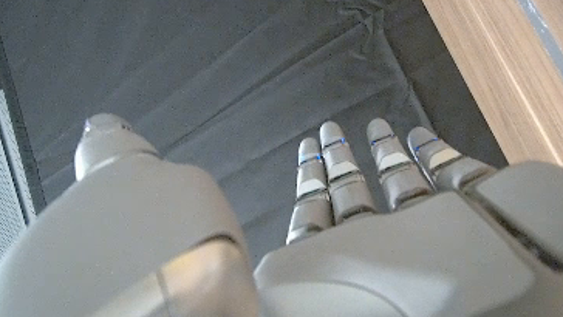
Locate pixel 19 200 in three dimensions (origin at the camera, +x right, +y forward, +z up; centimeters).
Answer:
(-103.1, 148.4, -14.4)

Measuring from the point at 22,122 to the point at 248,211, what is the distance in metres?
0.575

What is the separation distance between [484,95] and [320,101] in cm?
24.5

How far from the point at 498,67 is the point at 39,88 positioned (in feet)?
2.918

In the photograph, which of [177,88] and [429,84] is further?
[177,88]

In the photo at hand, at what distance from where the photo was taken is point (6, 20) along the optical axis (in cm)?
84.0

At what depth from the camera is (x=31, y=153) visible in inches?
31.66

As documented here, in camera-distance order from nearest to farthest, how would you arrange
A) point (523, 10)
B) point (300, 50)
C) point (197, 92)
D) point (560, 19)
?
point (560, 19)
point (523, 10)
point (300, 50)
point (197, 92)

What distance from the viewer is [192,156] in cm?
65.5

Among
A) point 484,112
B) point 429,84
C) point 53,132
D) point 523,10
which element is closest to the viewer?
point 523,10

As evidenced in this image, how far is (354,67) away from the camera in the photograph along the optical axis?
54.5cm

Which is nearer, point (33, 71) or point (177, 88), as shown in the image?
point (177, 88)

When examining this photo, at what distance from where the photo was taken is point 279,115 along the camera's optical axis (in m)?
0.593

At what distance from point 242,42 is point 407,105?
12.16 inches

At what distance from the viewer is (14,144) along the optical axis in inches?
60.69

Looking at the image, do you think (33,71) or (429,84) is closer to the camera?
(429,84)

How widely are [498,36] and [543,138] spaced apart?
0.338ft

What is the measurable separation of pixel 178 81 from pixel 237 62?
0.126 metres

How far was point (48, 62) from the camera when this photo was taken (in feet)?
2.592

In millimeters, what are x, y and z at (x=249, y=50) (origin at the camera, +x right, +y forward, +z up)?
(-54, 612, 180)

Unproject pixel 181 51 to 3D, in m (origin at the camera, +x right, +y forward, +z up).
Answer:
(-0.188, 0.665, 0.190)

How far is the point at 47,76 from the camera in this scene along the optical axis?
791mm

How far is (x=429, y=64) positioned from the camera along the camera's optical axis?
50.5 cm
